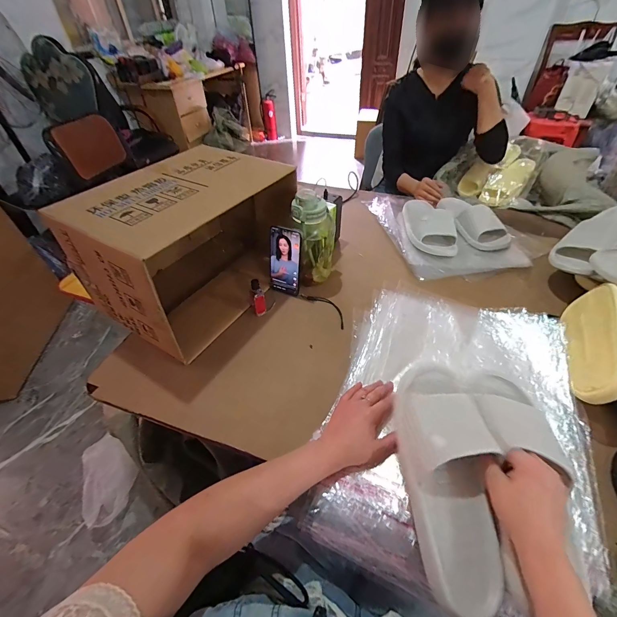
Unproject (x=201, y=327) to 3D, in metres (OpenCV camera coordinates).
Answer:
(-0.220, 0.038, 0.638)

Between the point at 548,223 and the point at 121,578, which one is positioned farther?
the point at 548,223

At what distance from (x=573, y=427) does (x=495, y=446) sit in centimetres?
19.2

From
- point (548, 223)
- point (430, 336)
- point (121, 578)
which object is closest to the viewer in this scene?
point (121, 578)

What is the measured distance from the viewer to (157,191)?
57.0 centimetres

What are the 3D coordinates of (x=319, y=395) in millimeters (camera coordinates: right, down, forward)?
(22, 178, 638)

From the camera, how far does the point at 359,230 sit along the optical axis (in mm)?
918

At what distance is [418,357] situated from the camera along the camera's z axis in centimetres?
57.7

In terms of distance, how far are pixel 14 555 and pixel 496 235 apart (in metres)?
1.738

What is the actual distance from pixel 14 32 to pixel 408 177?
184.9cm

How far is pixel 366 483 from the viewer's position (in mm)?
436

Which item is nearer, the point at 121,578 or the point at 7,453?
the point at 121,578

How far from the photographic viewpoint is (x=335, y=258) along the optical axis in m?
0.830

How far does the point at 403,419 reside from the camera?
1.374 ft

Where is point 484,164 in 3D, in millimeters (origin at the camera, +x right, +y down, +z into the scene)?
(628, -516, 1110)

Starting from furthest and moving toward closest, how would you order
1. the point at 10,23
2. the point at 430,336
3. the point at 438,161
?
the point at 10,23 → the point at 438,161 → the point at 430,336

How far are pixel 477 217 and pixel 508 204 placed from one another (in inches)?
10.84

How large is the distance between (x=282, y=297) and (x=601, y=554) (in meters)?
0.624

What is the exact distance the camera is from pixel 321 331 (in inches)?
25.11

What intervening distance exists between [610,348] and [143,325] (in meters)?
0.794

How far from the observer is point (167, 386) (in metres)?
0.557

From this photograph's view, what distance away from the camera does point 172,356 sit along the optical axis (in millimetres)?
577

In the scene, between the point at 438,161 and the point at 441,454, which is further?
the point at 438,161
